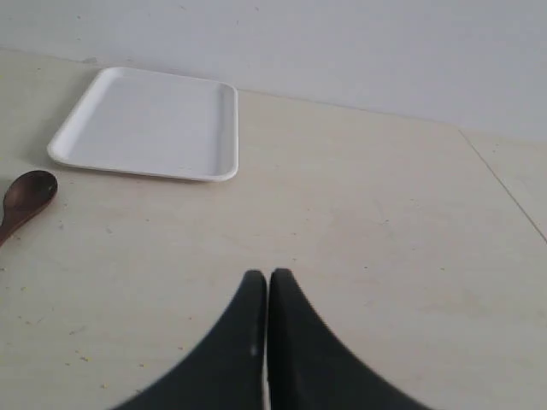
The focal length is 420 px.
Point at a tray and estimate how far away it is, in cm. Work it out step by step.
Position in the image: (150, 124)
Endpoints: (69, 113), (238, 133)
Span in pixels = sqrt((238 - 69)**2 + (133 - 113)**2) = 170 px
Physical span ~ 19.8 cm
Distance from the camera = focal length * physical span / span in pixels = 420 * 19.8 / 170 = 48.9 cm
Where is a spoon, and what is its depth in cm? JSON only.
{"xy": [23, 202], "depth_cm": 36.8}
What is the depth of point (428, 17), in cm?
59.5
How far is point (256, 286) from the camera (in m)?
0.103
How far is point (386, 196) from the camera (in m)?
0.499
